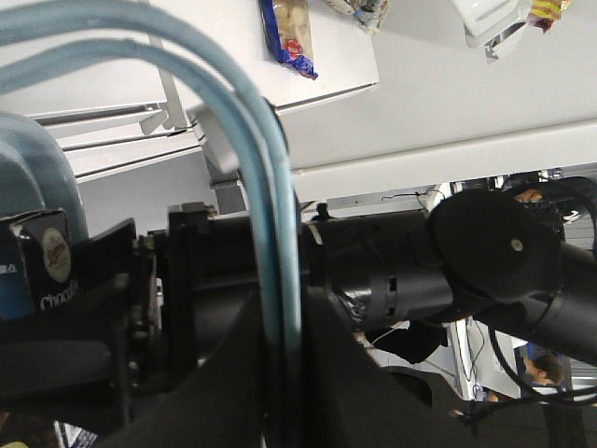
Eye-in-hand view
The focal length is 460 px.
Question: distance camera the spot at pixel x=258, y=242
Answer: 0.10 m

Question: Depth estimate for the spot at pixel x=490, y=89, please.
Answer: 1.21 m

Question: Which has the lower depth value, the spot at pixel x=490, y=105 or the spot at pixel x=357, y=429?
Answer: the spot at pixel x=357, y=429

